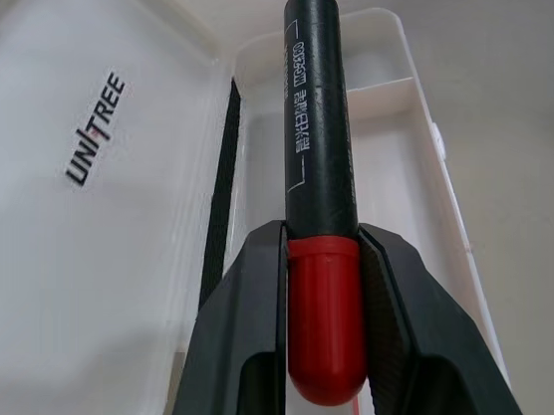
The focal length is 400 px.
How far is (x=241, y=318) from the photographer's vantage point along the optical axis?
64 millimetres

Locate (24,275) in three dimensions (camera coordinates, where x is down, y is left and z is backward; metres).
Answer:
(0.017, 0.064, -0.101)

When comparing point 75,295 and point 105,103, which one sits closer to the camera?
point 75,295

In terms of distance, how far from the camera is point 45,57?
0.435ft

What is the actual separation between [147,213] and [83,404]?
0.205 ft

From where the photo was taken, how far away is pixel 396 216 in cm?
13.8

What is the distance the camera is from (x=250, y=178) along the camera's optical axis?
170mm

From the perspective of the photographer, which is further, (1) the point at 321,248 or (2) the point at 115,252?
(2) the point at 115,252

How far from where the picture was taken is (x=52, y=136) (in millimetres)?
123

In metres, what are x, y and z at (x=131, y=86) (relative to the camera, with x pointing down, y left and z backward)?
(-0.049, 0.058, -0.158)

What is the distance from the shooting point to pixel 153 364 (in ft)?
0.381

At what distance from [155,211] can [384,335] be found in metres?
0.099

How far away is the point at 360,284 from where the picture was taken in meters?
0.085

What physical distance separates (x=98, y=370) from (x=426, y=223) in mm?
110

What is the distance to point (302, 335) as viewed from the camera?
3.09 inches

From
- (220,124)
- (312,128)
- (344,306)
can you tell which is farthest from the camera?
(220,124)

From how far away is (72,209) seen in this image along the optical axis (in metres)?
0.119

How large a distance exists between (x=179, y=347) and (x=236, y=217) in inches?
2.18

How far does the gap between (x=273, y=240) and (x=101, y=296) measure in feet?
0.198

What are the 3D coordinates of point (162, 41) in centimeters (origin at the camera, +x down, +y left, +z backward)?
(-7.8, 5.4, -18.6)

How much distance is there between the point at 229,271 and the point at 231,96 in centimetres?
14.9

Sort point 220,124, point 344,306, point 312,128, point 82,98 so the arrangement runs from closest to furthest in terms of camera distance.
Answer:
point 344,306, point 312,128, point 82,98, point 220,124
